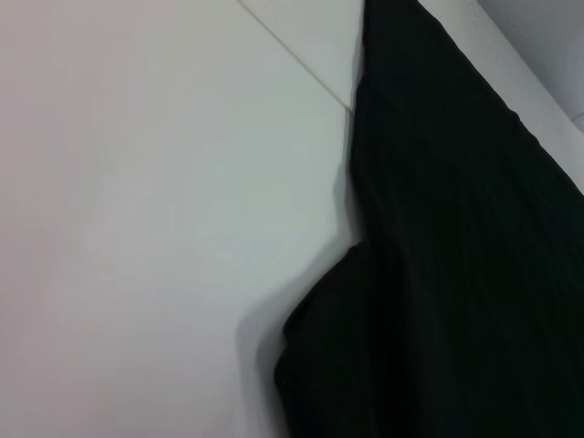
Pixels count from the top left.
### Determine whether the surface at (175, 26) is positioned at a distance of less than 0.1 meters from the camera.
no

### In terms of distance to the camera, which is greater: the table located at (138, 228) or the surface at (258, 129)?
the surface at (258, 129)

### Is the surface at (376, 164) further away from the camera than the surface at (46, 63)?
yes

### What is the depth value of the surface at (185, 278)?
0.197 meters

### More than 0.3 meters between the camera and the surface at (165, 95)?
no

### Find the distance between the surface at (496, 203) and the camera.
0.460 meters

